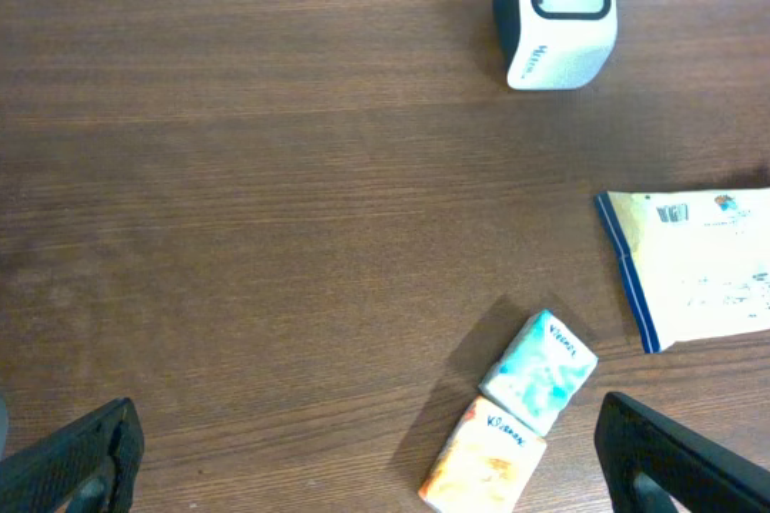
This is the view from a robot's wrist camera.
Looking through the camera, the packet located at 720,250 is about 38.0cm away.
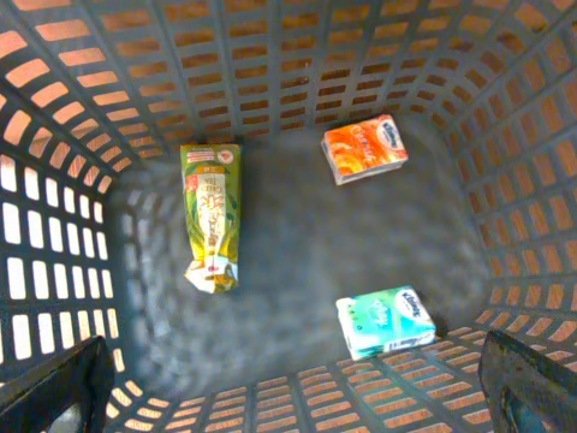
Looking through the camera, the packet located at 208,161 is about 35.9cm away.
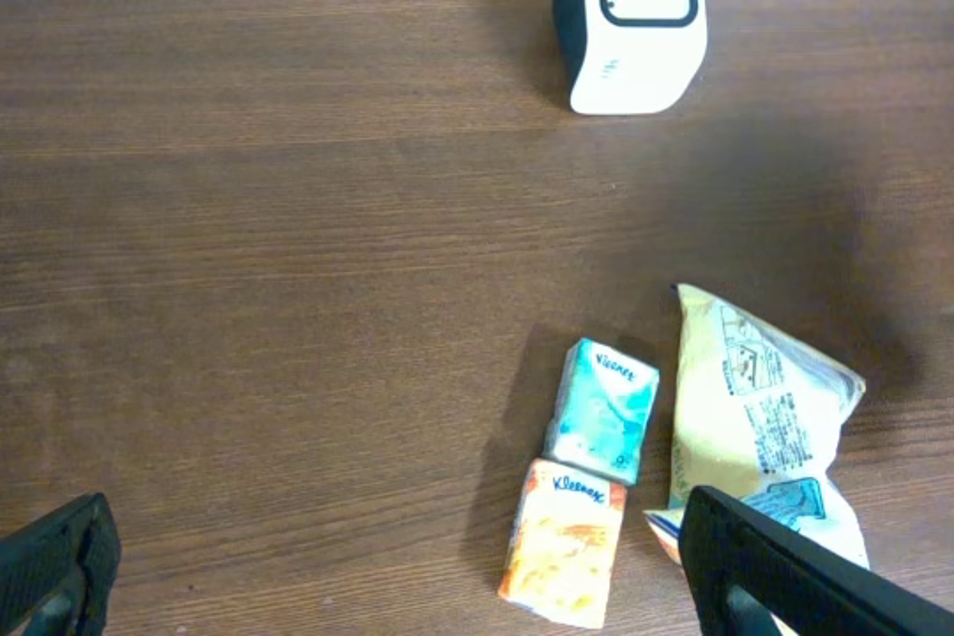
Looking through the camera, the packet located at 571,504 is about 31.3cm away.
